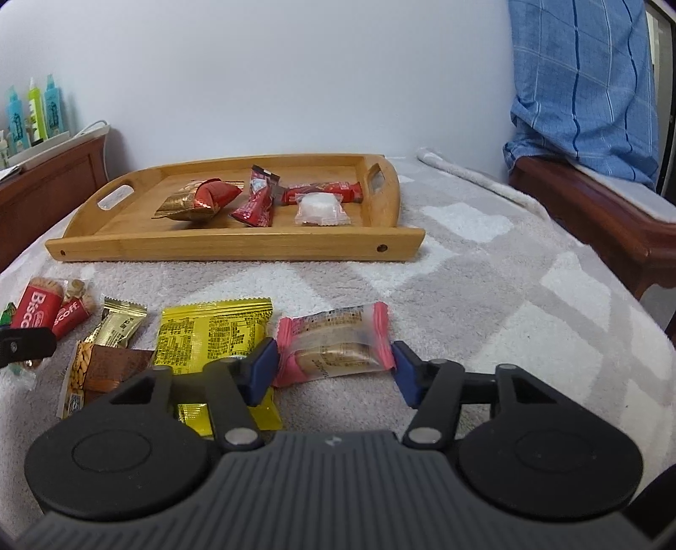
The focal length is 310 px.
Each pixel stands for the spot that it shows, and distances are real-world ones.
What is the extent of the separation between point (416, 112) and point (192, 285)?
22.72 inches

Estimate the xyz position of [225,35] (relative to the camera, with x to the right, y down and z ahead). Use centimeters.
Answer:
(-23.0, -49.0, 50.0)

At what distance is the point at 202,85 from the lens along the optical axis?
56.0cm

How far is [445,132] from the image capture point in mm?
611

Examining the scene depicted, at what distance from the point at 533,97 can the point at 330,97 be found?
422 mm

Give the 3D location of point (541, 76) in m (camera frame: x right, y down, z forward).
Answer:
(0.415, -0.384, 0.440)

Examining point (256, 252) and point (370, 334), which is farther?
point (256, 252)

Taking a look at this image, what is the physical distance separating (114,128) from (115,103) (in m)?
0.068

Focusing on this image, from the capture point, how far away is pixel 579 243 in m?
0.296

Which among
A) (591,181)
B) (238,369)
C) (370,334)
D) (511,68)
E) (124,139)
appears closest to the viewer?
(238,369)

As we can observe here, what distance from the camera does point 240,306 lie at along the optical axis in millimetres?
177

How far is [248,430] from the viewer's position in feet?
0.193

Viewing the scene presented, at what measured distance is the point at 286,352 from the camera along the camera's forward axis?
13.9 cm

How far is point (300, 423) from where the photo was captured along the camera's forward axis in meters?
0.138

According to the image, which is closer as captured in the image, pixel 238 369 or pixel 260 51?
pixel 238 369

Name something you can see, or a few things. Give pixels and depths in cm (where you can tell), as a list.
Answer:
- wooden tray (233,250): 23.4 cm
- blue cloth (583,85)

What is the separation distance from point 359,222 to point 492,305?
13.4 centimetres

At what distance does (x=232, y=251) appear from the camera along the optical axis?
9.26 inches
